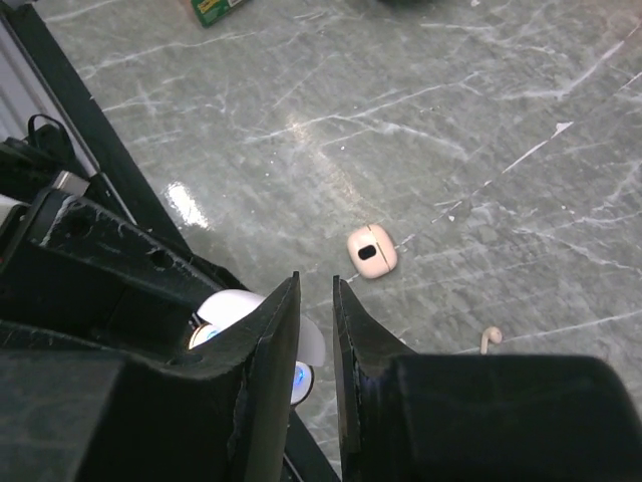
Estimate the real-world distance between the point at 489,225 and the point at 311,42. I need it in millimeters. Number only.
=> 292
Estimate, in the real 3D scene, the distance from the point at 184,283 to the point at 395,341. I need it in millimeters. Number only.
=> 110
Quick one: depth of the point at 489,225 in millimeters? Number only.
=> 426
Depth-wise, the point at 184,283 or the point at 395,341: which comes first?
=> point at 395,341
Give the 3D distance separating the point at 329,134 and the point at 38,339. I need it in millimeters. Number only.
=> 360
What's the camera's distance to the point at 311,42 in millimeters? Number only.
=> 461
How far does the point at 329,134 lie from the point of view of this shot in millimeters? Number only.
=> 447
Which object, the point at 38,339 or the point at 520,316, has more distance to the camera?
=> point at 520,316
